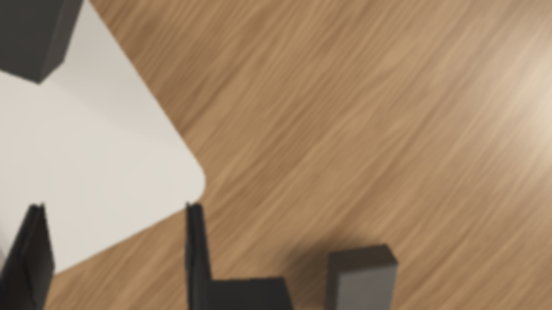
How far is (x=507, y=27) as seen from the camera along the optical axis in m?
0.27

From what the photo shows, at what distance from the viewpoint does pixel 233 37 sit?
237mm

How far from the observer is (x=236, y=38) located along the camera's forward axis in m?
0.24

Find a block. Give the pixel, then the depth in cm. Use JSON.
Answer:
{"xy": [16, 12], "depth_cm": 16.6}

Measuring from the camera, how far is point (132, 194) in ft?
0.85

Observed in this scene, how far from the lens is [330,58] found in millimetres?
252

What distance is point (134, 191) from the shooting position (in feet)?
0.85
